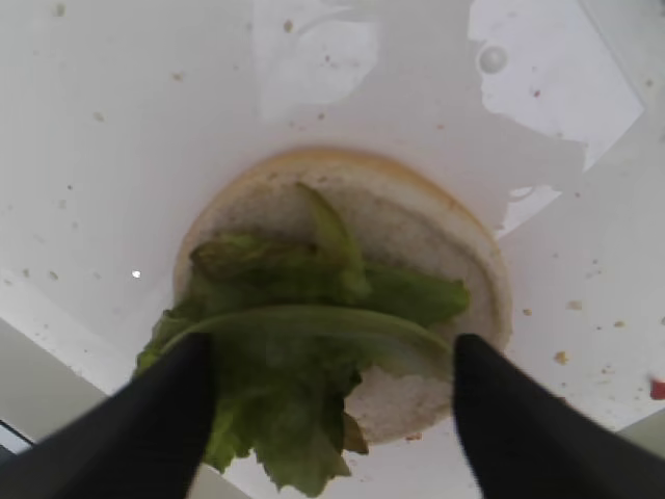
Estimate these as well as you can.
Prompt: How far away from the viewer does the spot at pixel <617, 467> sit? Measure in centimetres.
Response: 6.8 cm

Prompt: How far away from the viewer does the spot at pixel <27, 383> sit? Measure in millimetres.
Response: 174 mm

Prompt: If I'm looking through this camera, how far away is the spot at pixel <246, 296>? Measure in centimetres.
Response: 12.0 cm

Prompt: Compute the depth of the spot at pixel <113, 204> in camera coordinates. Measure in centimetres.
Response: 15.0 cm

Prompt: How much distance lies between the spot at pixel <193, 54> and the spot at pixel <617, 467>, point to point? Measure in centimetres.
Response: 12.1 cm

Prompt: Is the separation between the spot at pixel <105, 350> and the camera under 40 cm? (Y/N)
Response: Y

